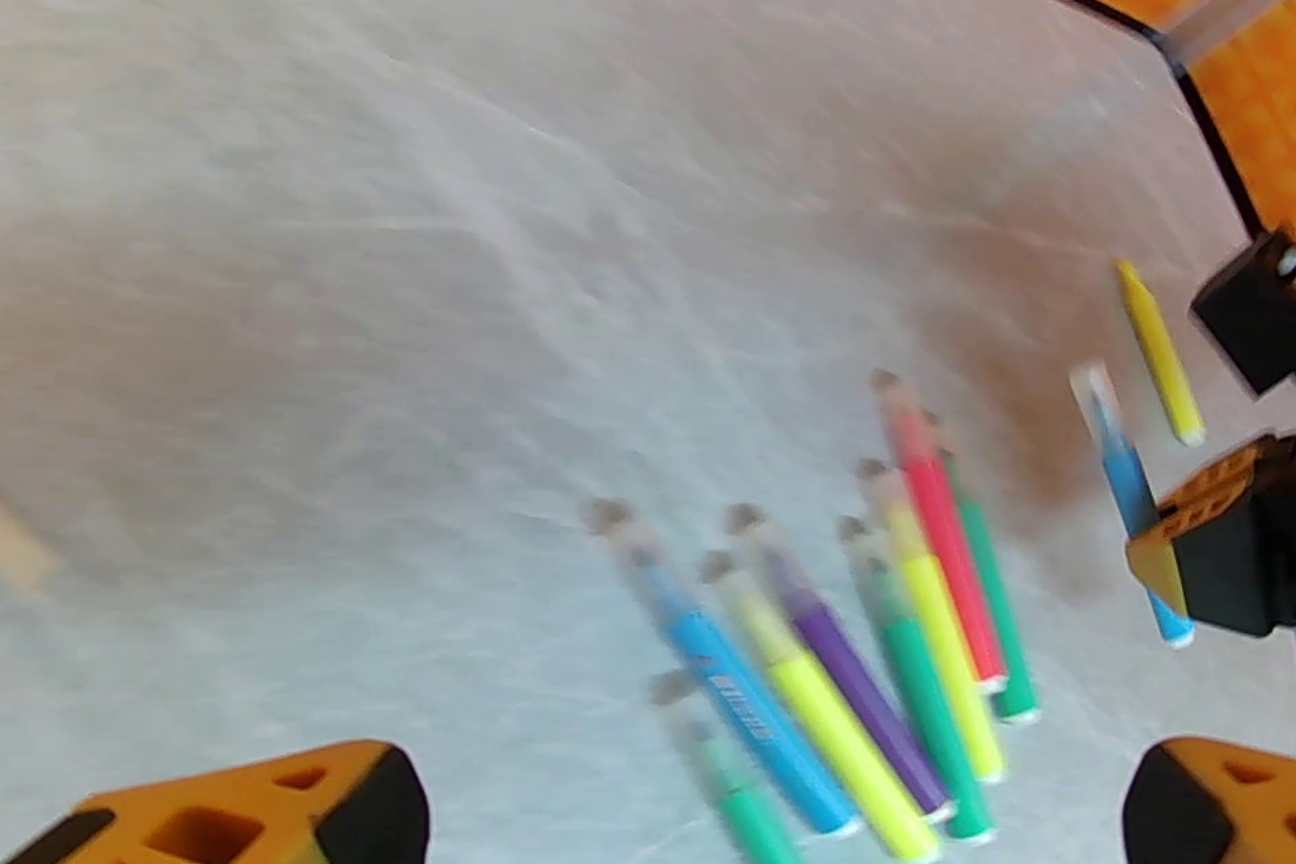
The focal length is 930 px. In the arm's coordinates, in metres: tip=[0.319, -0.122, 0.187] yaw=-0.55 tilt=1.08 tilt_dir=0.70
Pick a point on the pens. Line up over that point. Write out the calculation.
Pens: at (850, 669)
Going straight down, the gripper lands at: (382, 766)
Error right in the picture ~ 0.156 m
Error up in the picture ~ 0.043 m
Picture right, in the arm's axes = (cos(yaw), sin(yaw)) = (cos(-0.55), sin(-0.55)) = (0.853, -0.523)
Picture up, in the arm's axes = (-sin(yaw), cos(yaw)) = (0.523, 0.853)
Move = error right * picture right + error up * picture up = 0.156 * (0.853, -0.523) + 0.043 * (0.523, 0.853) = (0.156, -0.045) m
Target = tip + move = (0.319, -0.122) + (0.156, -0.045) = (0.475, -0.167) m
Distance to move = sqrt(0.156**2 + (-0.045)**2) = 0.162 m
Lined up before moving (within 0.02 m)? 0.162 >= 0.02, so no
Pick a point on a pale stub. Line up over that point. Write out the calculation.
Pale stub: at (2, 541)
Going straight down, the gripper lands at: (382, 766)
Error right in the picture ~ -0.123 m
Error up in the picture ~ 0.038 m
Picture right, in the arm's axes = (cos(yaw), sin(yaw)) = (cos(-0.55), sin(-0.55)) = (0.853, -0.523)
Picture up, in the arm's axes = (-sin(yaw), cos(yaw)) = (0.523, 0.853)
Move = error right * picture right + error up * picture up = -0.123 * (0.853, -0.523) + 0.038 * (0.523, 0.853) = (-0.085, 0.097) m
Target = tip + move = (0.319, -0.122) + (-0.085, 0.097) = (0.234, -0.025) m
Distance to move = sqrt((-0.085)**2 + 0.097**2) = 0.129 m
Lined up before moving (within 0.02 m)? 0.129 >= 0.02, so no
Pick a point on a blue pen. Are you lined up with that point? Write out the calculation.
Blue pen: at (1125, 470)
Going straight down, the gripper lands at: (382, 766)
Error right in the picture ~ 0.251 m
Error up in the picture ~ 0.111 m
Picture right, in the arm's axes = (cos(yaw), sin(yaw)) = (cos(-0.55), sin(-0.55)) = (0.853, -0.523)
Picture up, in the arm's axes = (-sin(yaw), cos(yaw)) = (0.523, 0.853)
Move = error right * picture right + error up * picture up = 0.251 * (0.853, -0.523) + 0.111 * (0.523, 0.853) = (0.272, -0.037) m
Target = tip + move = (0.319, -0.122) + (0.272, -0.037) = (0.591, -0.159) m
Distance to move = sqrt(0.272**2 + (-0.037)**2) = 0.275 m
Lined up (within 0.02 m)? 0.275 >= 0.02, so no
